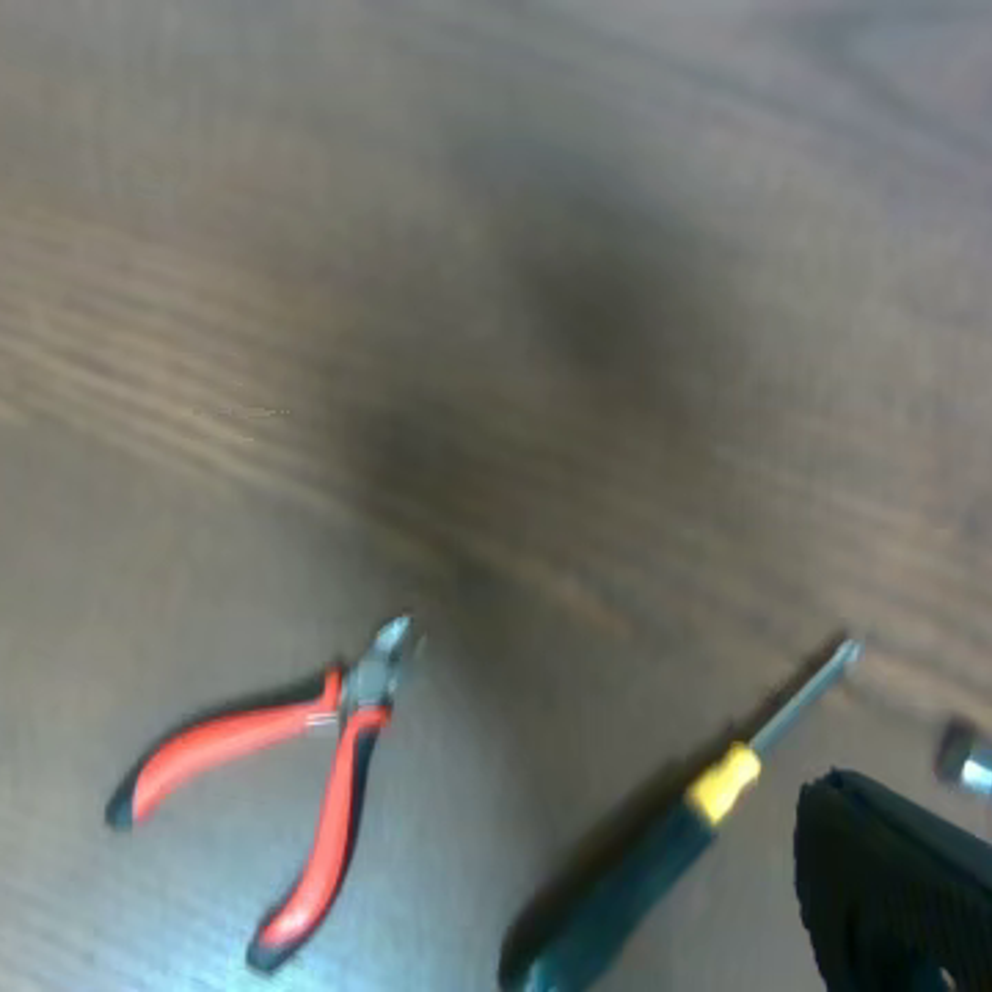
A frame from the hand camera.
Operator: In image pixels, stepping by dx = x of the pliers near (343, 701) minus x of the screwdriver near (593, 918) moves you which way, left or right?
Robot: left
Operator: If the photo were read like a map with north at the top, which of the pliers near (343, 701) or the screwdriver near (593, 918) would be further north?
Robot: the pliers
Operator: To look directly at the pliers near (343, 701), should a person sharing the camera's viewpoint turn right or left?
Robot: left
